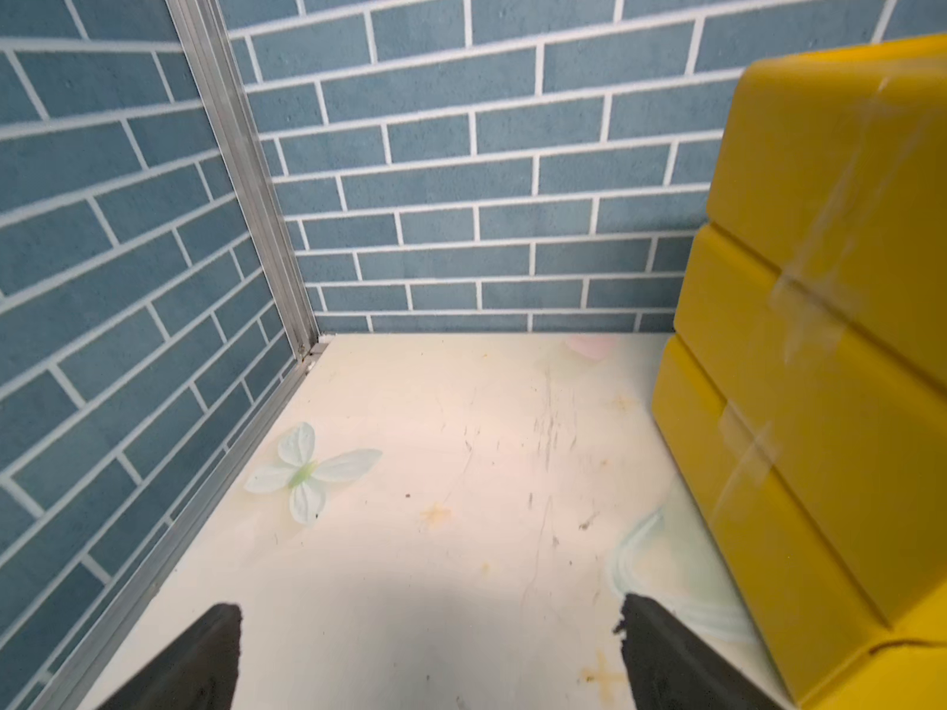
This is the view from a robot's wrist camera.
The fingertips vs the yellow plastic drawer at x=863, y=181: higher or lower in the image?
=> lower
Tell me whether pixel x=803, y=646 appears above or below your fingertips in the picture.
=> below
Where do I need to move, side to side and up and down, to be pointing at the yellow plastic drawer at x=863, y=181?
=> 6.4 in right / 3.3 in up
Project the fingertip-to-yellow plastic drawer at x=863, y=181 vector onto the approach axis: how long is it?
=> 4.0 in
